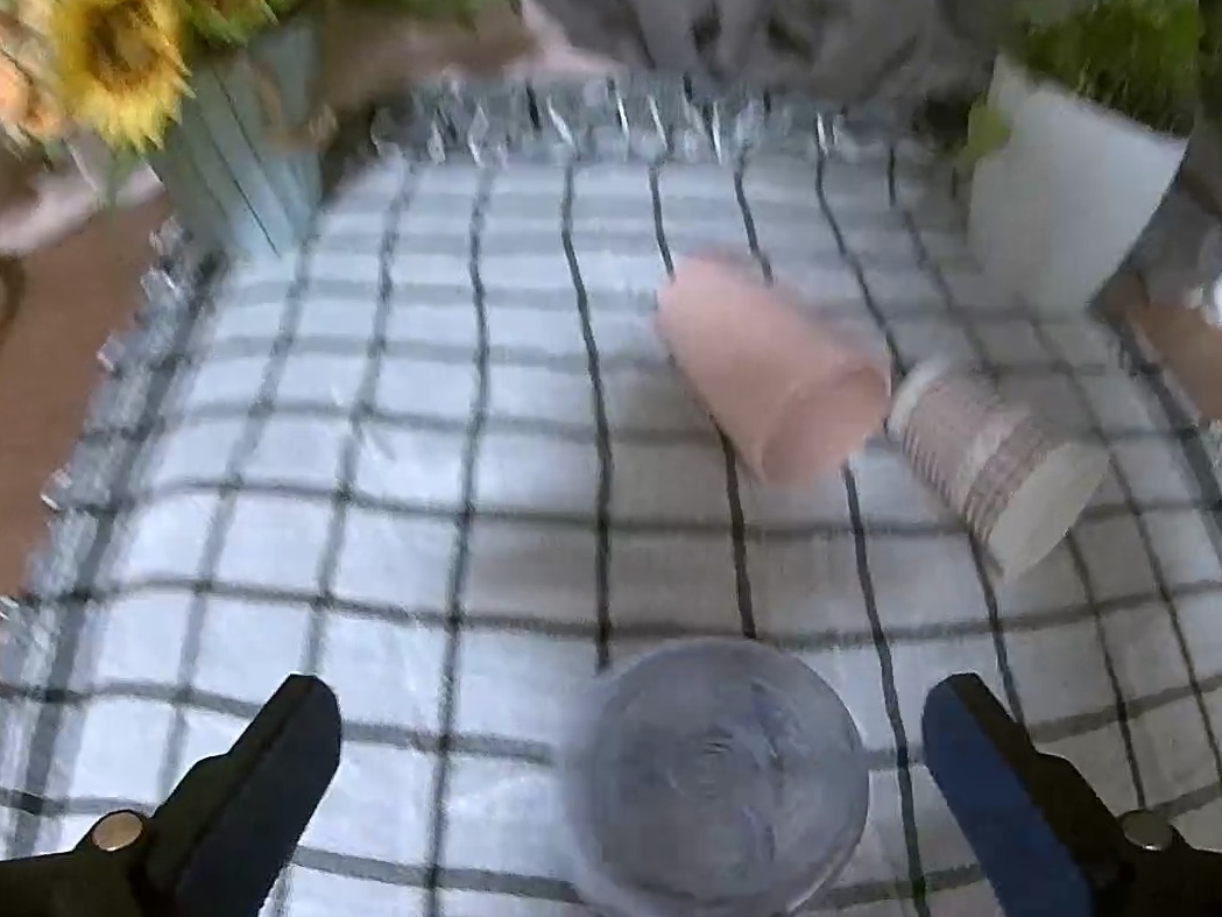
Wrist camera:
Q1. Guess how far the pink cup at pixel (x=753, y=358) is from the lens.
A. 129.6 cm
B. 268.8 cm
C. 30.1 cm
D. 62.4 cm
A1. C. 30.1 cm

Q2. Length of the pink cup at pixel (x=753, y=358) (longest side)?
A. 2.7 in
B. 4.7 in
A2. B. 4.7 in

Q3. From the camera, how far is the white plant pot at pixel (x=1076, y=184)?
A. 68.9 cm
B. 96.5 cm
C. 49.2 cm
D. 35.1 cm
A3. D. 35.1 cm

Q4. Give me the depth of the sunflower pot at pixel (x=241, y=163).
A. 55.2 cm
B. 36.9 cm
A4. B. 36.9 cm

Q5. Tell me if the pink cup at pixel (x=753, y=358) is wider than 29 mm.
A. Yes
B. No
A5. A. Yes

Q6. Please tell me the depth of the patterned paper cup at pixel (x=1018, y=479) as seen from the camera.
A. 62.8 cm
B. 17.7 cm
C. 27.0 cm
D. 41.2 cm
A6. C. 27.0 cm

